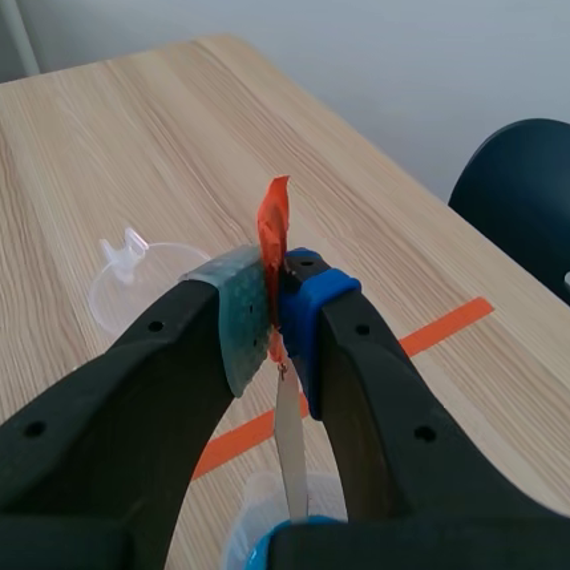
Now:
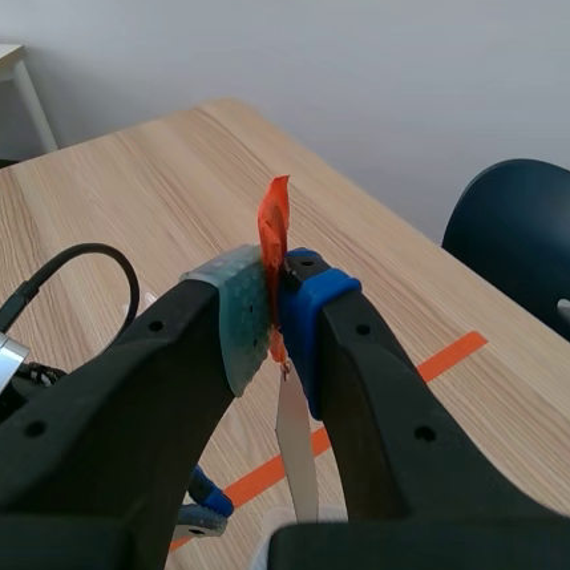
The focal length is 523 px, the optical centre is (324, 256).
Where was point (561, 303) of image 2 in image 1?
[569, 275]
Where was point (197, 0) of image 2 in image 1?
out of view
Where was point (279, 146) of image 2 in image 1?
[281, 89]
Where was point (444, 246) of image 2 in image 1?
[451, 205]
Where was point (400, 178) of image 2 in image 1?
[403, 138]
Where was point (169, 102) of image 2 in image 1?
[164, 37]
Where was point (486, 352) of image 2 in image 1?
[493, 321]
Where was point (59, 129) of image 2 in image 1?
[42, 52]
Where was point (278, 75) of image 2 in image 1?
[283, 15]
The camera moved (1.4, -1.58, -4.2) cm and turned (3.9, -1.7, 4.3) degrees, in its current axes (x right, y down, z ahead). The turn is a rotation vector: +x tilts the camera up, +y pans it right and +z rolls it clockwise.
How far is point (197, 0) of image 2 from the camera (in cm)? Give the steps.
In image 1: out of view, so can't triangulate
Depth by eye ≈ 101.2 cm
